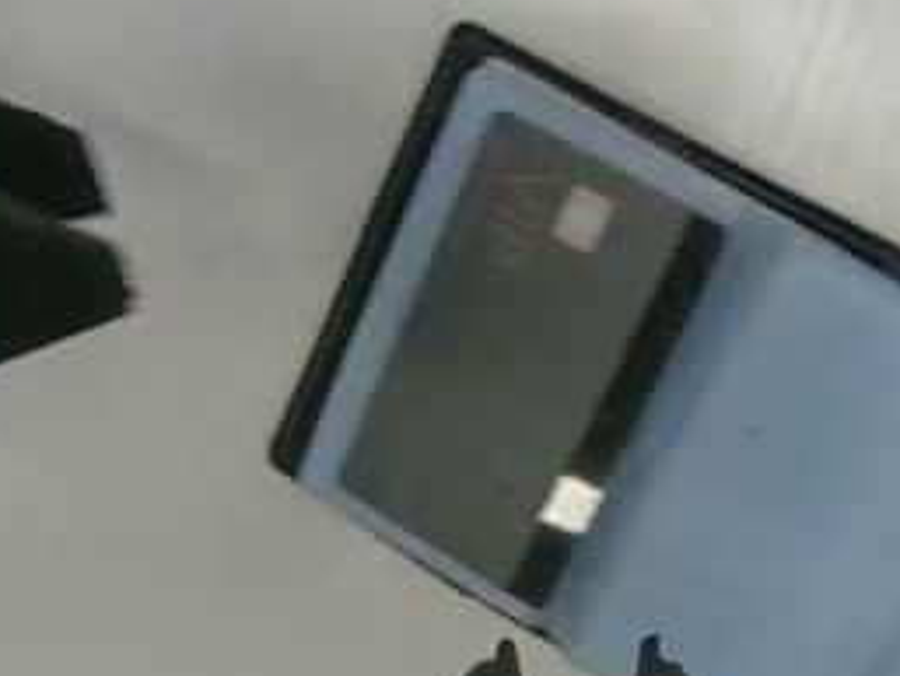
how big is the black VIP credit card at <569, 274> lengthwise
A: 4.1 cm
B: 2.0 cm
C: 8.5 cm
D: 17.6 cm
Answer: C
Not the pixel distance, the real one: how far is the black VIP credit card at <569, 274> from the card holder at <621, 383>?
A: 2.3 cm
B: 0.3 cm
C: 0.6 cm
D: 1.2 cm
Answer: A
